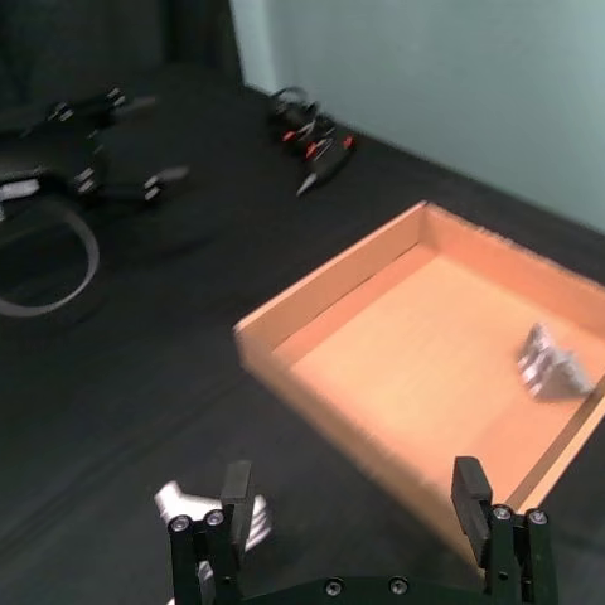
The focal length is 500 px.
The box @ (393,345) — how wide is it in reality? I'd say 0.203 meters.
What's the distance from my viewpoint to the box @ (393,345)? Somewhere near 0.360 meters.
